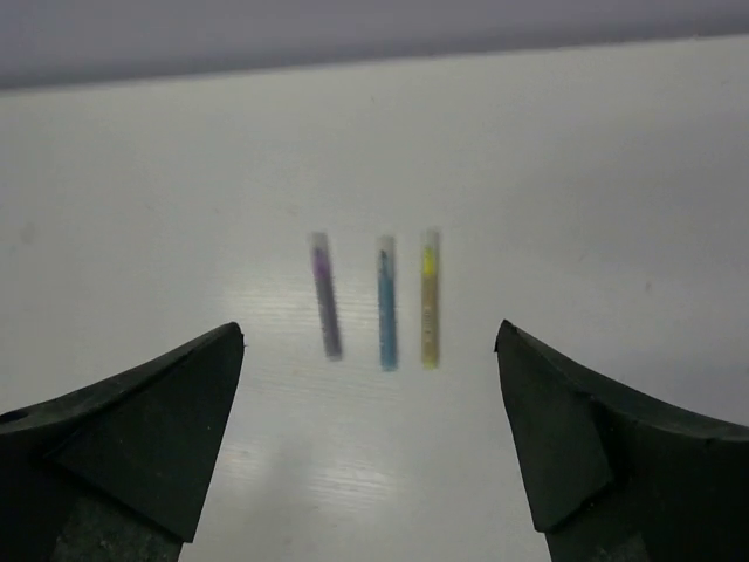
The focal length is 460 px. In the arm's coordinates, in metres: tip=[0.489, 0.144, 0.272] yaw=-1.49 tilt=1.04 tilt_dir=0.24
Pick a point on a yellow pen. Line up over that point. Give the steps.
Yellow pen: pixel (430, 245)
Going straight down, the gripper lands at: (459, 341)
Error right in the image ≈ -0.023 m
Error up in the image ≈ 0.084 m
Image right, in the arm's axes = (cos(yaw), sin(yaw)) = (cos(-1.49), sin(-1.49)) = (0.081, -0.997)
Image up, in the arm's axes = (-sin(yaw), cos(yaw)) = (0.997, 0.081)
Move = error right × image right + error up × image up = -0.023 × (0.081, -0.997) + 0.084 × (0.997, 0.081) = (0.082, 0.030) m
Target = tip + move = (0.489, 0.144) + (0.082, 0.030) = (0.571, 0.174) m
Length of the move = √(0.082² + 0.030²) = 0.087 m
Lined up before the move (within 0.02 m)? 0.087 ≥ 0.02, so no
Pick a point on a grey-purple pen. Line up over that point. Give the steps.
Grey-purple pen: pixel (318, 240)
Going straight down, the gripper lands at: (459, 341)
Error right in the image ≈ -0.128 m
Error up in the image ≈ 0.094 m
Image right, in the arm's axes = (cos(yaw), sin(yaw)) = (cos(-1.49), sin(-1.49)) = (0.081, -0.997)
Image up, in the arm's axes = (-sin(yaw), cos(yaw)) = (0.997, 0.081)
Move = error right × image right + error up × image up = -0.128 × (0.081, -0.997) + 0.094 × (0.997, 0.081) = (0.083, 0.135) m
Target = tip + move = (0.489, 0.144) + (0.083, 0.135) = (0.572, 0.279) m
Length of the move = √(0.083² + 0.135²) = 0.158 m
Lined up before the move (within 0.02 m)? 0.158 ≥ 0.02, so no
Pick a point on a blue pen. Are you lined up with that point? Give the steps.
Blue pen: pixel (386, 248)
Going straight down, the gripper lands at: (459, 341)
Error right in the image ≈ -0.063 m
Error up in the image ≈ 0.082 m
Image right, in the arm's axes = (cos(yaw), sin(yaw)) = (cos(-1.49), sin(-1.49)) = (0.081, -0.997)
Image up, in the arm's axes = (-sin(yaw), cos(yaw)) = (0.997, 0.081)
Move = error right × image right + error up × image up = -0.063 × (0.081, -0.997) + 0.082 × (0.997, 0.081) = (0.077, 0.069) m
Target = tip + move = (0.489, 0.144) + (0.077, 0.069) = (0.566, 0.213) m
Length of the move = √(0.077² + 0.069²) = 0.103 m
Lined up (within 0.02 m)? 0.103 ≥ 0.02, so no
